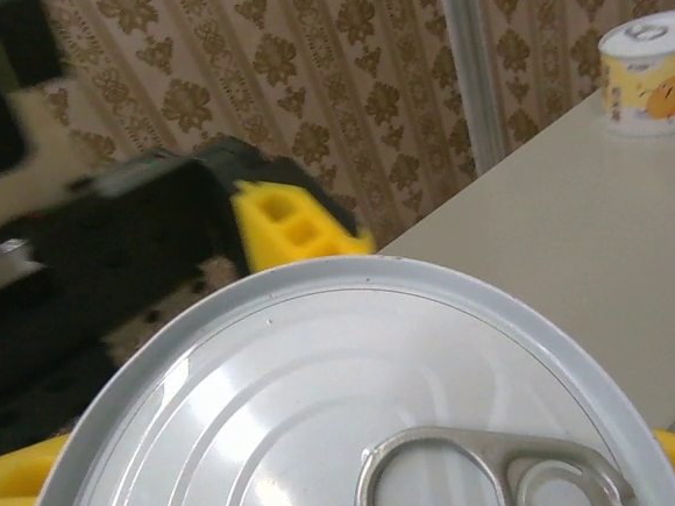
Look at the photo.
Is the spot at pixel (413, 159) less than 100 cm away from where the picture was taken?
yes
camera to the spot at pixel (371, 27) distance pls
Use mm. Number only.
690
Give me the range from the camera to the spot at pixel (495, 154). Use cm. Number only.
87.8
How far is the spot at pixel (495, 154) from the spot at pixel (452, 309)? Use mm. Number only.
887
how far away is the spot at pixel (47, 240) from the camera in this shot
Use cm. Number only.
12.5
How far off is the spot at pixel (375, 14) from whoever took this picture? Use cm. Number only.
68.5
